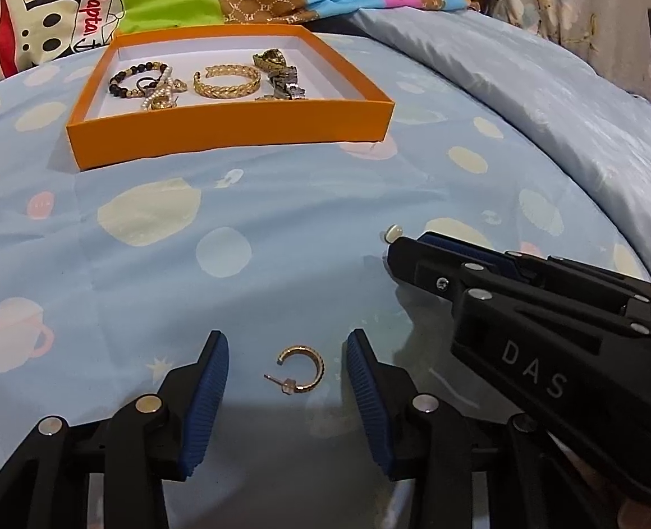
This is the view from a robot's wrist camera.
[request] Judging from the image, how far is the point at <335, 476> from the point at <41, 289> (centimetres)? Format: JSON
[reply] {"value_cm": 14.7}
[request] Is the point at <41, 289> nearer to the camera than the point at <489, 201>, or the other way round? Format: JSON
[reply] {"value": "point at <41, 289>"}
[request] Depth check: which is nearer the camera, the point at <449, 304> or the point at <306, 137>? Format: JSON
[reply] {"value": "point at <449, 304>"}
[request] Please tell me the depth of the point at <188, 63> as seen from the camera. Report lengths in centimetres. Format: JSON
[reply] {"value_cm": 27.8}
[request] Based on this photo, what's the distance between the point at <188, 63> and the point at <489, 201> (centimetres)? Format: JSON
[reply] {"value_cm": 29.5}
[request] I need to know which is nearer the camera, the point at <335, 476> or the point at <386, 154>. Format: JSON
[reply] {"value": "point at <335, 476>"}
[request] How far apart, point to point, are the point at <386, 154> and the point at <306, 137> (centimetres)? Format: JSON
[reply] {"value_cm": 5.6}
